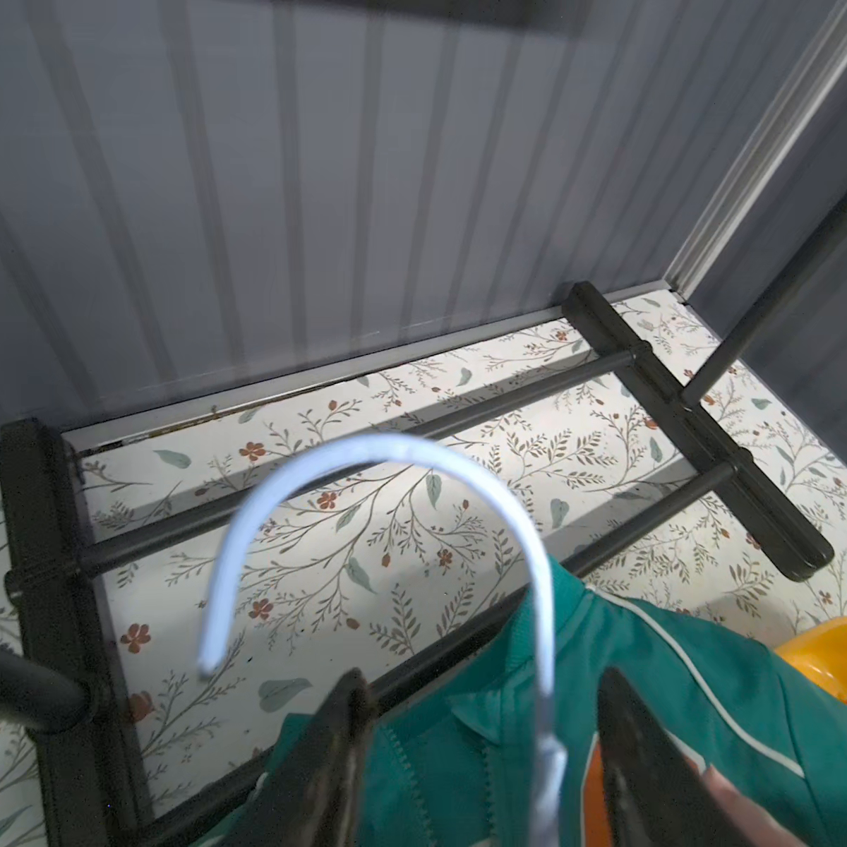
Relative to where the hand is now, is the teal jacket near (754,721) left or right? right
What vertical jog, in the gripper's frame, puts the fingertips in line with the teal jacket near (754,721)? 13.6 centimeters down
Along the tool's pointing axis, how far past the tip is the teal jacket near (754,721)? 8.1 centimeters
